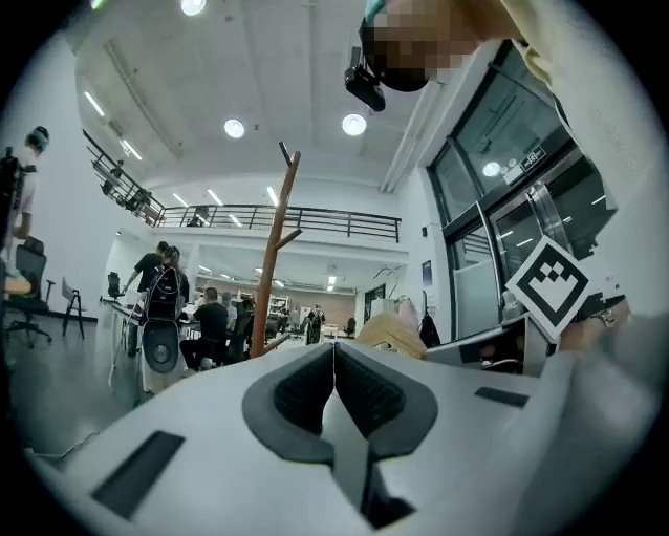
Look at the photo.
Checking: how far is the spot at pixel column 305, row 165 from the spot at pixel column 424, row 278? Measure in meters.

4.71

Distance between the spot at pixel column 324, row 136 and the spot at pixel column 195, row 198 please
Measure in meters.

4.98

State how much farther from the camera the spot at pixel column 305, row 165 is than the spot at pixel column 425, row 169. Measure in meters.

0.95

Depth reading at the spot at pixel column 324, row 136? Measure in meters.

3.74

